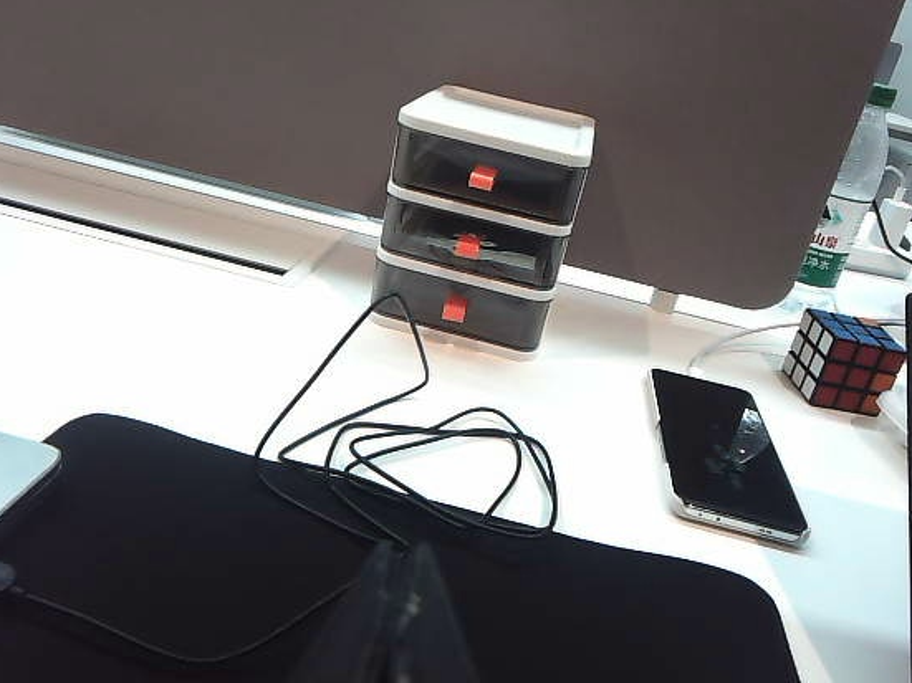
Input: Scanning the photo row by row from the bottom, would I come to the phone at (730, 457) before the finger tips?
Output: no
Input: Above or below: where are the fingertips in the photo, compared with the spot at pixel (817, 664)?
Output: above
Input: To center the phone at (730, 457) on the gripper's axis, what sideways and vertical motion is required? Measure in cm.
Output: 15.8 cm right, 25.0 cm down
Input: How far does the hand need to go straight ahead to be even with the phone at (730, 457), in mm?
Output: 279 mm
